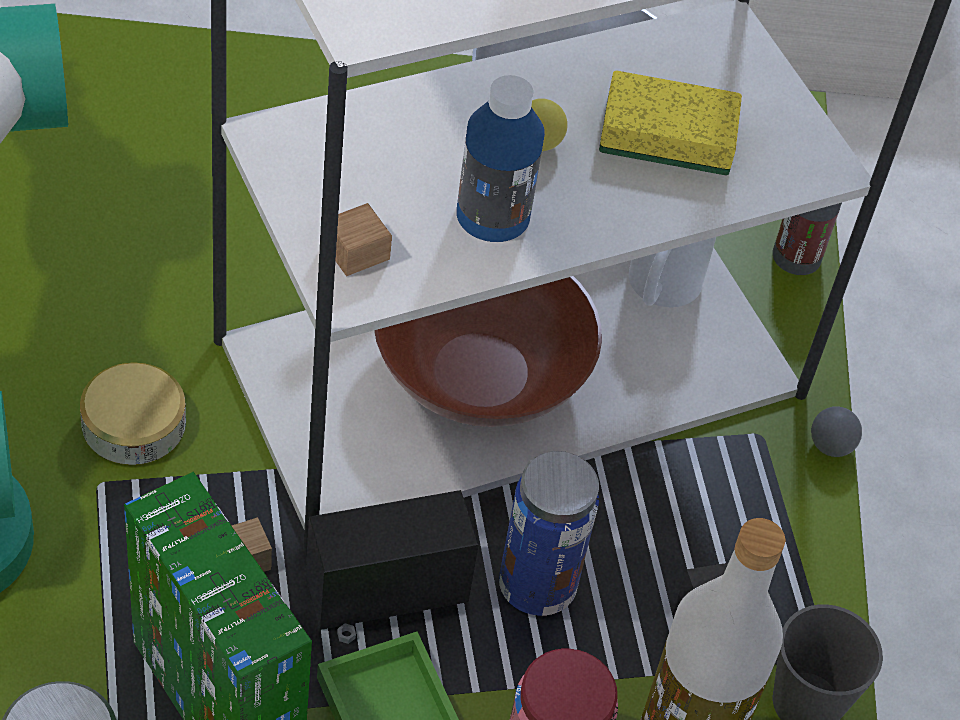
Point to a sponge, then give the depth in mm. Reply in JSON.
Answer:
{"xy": [671, 123], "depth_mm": 1566}

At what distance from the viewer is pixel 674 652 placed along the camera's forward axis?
1.43 m

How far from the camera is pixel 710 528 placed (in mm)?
1700

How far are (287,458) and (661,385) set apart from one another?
1.085 feet

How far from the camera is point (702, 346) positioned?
5.925ft

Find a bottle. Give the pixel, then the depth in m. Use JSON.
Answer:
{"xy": [723, 637], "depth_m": 1.387}

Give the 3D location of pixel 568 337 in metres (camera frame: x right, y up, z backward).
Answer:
(0.076, 0.019, -1.761)

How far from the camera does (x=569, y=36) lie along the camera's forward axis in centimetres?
196.3

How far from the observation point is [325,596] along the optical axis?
1567mm

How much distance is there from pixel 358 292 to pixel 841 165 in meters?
0.40

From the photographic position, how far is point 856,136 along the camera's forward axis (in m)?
2.88

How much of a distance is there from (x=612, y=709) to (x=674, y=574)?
0.701ft

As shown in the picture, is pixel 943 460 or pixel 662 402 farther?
pixel 943 460

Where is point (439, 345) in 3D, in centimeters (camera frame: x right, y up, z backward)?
(-3.5, 1.2, -177.2)

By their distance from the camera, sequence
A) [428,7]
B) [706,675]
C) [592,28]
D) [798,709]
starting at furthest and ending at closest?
1. [592,28]
2. [798,709]
3. [706,675]
4. [428,7]

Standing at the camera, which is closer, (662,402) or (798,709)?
(798,709)

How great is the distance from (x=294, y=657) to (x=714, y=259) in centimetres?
66.0

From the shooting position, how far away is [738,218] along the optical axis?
1550mm

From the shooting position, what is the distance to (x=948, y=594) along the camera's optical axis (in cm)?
242.3
